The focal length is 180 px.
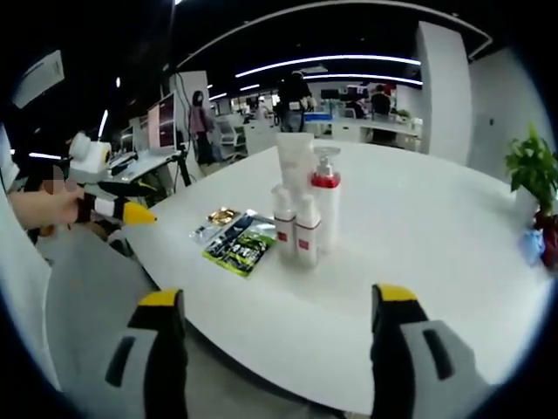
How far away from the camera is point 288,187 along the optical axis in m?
0.280

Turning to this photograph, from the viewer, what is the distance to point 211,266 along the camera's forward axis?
0.290 m

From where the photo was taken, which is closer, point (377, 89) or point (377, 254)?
point (377, 254)

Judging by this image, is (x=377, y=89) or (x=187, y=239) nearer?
(x=187, y=239)

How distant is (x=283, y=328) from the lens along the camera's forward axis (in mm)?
188

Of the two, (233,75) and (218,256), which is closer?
(218,256)

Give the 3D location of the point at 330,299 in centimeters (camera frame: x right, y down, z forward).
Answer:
(7.0, 12.2, 21.6)

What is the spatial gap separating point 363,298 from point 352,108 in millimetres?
4215

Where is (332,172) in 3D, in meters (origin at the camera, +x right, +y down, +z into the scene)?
(0.075, -0.049, 0.237)

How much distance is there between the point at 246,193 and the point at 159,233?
271 millimetres

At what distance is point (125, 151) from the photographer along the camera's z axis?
3.763 ft

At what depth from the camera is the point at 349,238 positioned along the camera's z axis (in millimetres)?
315

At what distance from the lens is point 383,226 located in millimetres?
329

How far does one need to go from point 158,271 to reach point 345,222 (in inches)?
15.26

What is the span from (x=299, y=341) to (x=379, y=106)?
4.237 m

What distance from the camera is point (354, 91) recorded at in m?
3.688

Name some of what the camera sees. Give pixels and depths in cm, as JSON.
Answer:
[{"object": "bottles", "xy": [303, 229], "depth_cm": 23.1}, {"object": "tall white tube", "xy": [295, 166], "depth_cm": 25.8}, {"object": "white table", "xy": [418, 236], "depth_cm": 28.3}, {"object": "pump bottle", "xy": [325, 205], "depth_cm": 24.7}]

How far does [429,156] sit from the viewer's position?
0.755 metres
